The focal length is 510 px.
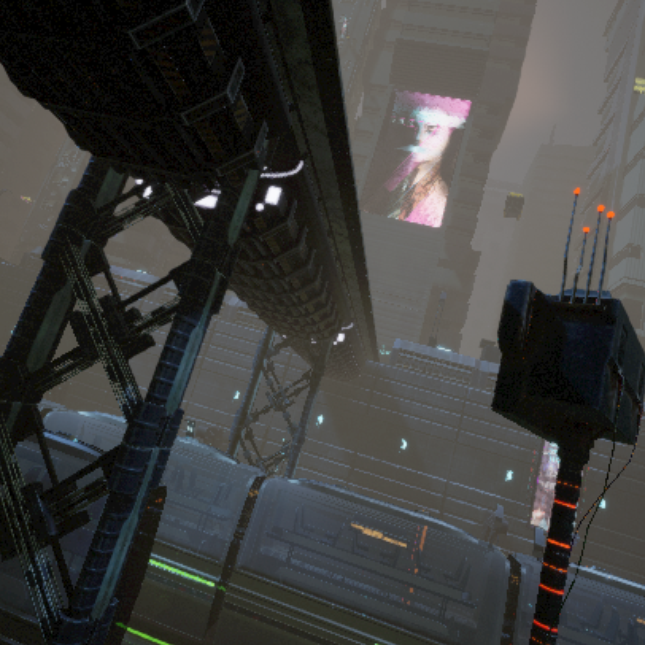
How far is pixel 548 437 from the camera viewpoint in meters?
7.20

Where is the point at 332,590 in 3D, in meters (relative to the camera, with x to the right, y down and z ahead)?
(0.33, 8.05, 15.89)

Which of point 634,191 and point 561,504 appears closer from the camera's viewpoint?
point 561,504

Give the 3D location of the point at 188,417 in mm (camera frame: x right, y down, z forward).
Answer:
(-9181, 6394, 35409)

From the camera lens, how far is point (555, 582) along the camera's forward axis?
611 centimetres

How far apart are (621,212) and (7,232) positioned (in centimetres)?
7553

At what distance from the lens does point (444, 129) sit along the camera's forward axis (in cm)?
6776

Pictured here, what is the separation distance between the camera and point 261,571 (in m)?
18.5

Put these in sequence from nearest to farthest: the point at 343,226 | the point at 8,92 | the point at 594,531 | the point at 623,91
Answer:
the point at 343,226 → the point at 594,531 → the point at 8,92 → the point at 623,91

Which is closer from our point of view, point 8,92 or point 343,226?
point 343,226

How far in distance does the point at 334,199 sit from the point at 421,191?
61.5 meters

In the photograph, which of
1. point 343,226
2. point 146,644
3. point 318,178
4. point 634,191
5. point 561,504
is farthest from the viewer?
point 634,191

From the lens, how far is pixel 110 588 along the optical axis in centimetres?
781

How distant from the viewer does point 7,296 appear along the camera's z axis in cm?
3934

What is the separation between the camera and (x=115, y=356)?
8115 mm

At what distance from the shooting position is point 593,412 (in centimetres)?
552

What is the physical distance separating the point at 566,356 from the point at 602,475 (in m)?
30.6

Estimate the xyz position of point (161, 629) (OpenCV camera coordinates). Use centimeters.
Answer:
(-513, 976, 1687)

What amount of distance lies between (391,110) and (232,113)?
59779 millimetres

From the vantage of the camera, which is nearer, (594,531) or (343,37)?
(594,531)

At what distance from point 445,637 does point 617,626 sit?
496 cm

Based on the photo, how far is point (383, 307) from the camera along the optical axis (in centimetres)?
4670

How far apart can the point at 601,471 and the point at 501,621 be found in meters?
20.2
